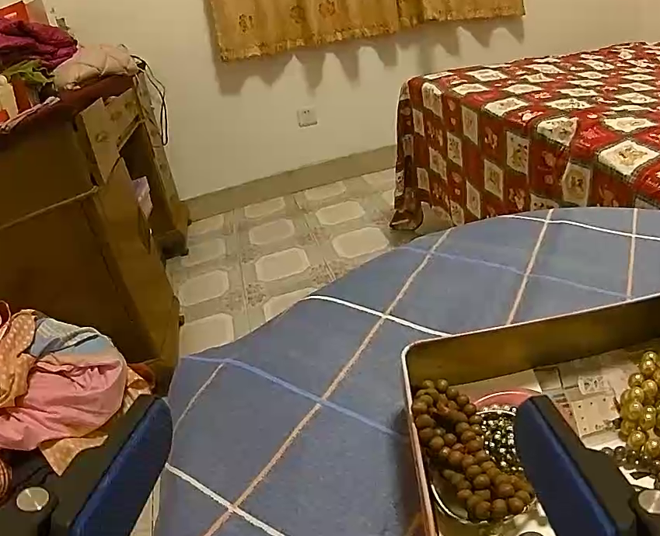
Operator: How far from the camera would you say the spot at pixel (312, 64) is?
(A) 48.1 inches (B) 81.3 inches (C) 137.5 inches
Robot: B
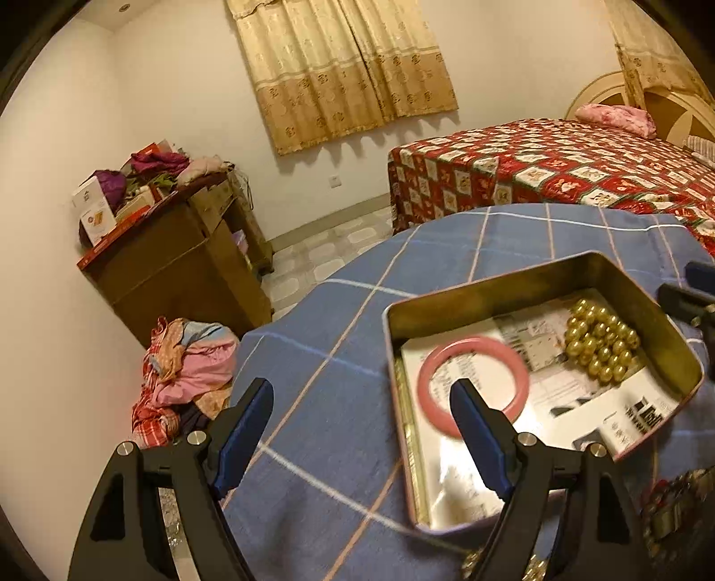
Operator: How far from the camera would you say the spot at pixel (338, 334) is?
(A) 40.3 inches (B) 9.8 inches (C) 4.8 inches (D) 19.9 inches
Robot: B
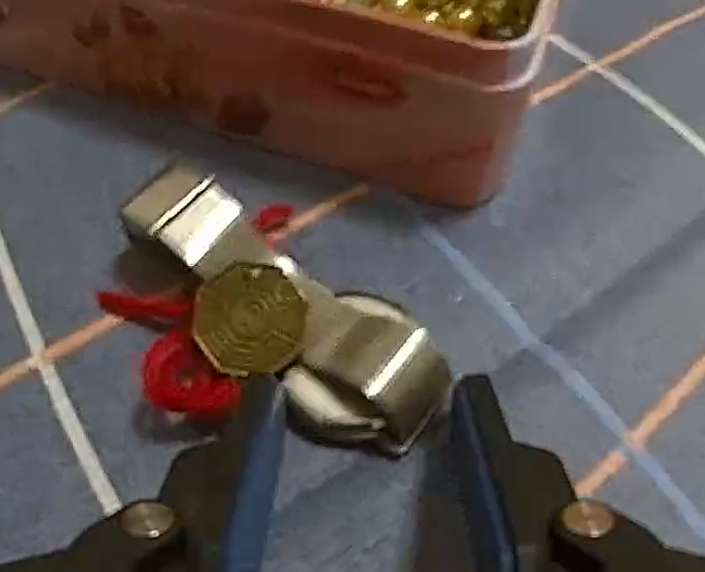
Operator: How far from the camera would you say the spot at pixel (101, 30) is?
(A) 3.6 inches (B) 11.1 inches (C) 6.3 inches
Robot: C
